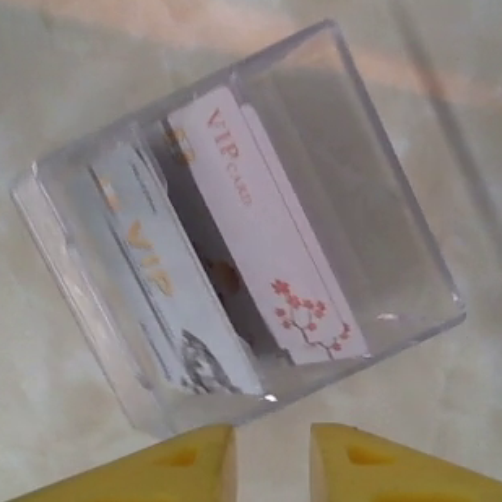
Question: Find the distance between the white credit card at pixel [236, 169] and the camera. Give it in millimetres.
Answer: 199 millimetres

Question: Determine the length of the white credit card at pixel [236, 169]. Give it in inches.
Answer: 3.7 inches

